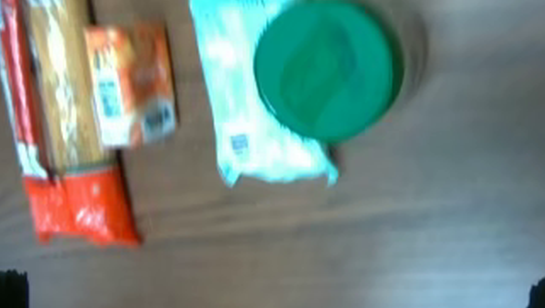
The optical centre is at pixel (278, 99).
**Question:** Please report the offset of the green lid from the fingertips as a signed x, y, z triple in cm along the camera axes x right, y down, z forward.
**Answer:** (2.1, -5.4, 14.9)

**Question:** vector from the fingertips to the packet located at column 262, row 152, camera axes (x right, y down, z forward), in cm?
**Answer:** (-1.0, -0.3, 24.6)

